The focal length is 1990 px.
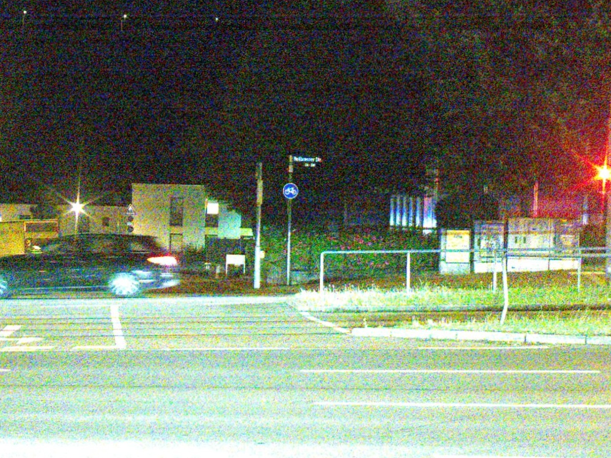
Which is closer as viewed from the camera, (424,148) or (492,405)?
(492,405)

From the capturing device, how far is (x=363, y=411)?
54.6ft

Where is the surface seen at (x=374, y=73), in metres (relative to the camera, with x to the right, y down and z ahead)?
(2.03, -4.52, 58.58)

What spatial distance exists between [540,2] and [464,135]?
4078 mm

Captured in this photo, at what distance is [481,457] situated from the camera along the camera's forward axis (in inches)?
541

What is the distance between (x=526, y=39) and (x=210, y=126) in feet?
89.7

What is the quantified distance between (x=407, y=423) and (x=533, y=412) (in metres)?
1.45

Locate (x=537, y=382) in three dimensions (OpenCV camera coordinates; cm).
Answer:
(225, 148, 1942)

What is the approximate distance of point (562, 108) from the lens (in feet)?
169

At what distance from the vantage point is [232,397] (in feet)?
57.5

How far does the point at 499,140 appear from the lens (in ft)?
170

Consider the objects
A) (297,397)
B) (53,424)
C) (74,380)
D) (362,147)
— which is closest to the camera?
(53,424)

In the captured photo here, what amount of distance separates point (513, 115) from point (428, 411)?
38.3 m

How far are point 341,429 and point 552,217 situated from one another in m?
38.3

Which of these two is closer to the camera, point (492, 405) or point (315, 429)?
point (315, 429)

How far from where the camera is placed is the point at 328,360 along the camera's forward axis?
21.6 m

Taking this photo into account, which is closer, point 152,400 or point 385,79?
point 152,400

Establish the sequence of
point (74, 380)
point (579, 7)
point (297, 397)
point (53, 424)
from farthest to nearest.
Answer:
point (579, 7) > point (74, 380) > point (297, 397) > point (53, 424)

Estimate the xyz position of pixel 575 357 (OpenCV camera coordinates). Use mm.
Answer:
(2971, 1401, 22048)

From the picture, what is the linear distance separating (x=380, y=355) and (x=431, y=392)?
4070mm

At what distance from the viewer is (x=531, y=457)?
543 inches

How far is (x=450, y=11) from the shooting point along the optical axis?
63544 mm

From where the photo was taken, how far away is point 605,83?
2064 inches
